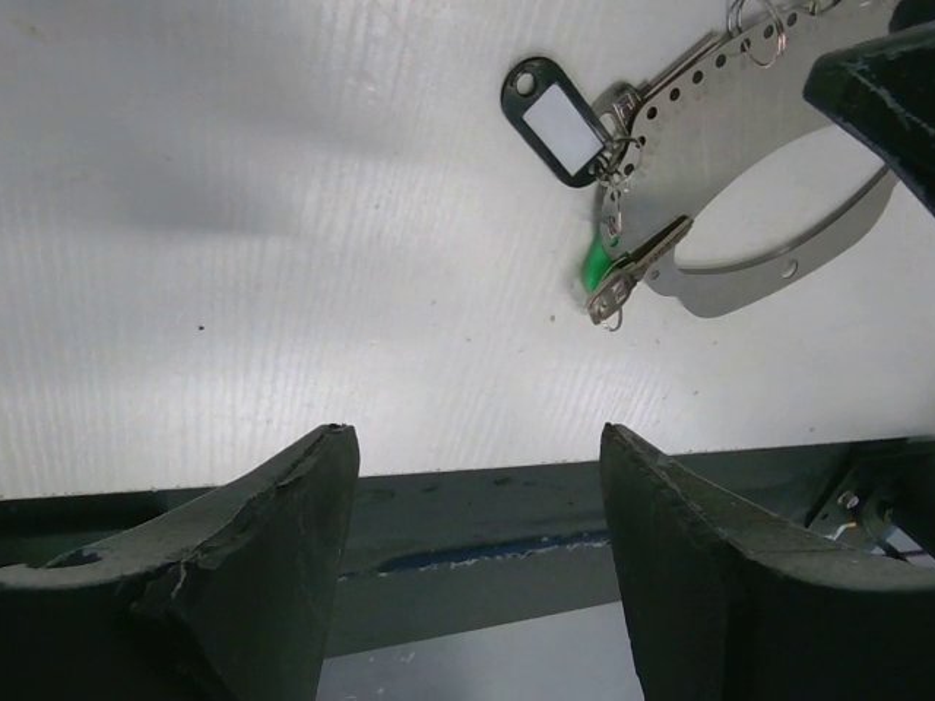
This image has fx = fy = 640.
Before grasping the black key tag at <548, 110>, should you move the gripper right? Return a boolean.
true
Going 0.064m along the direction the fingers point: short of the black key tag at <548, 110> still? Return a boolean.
true
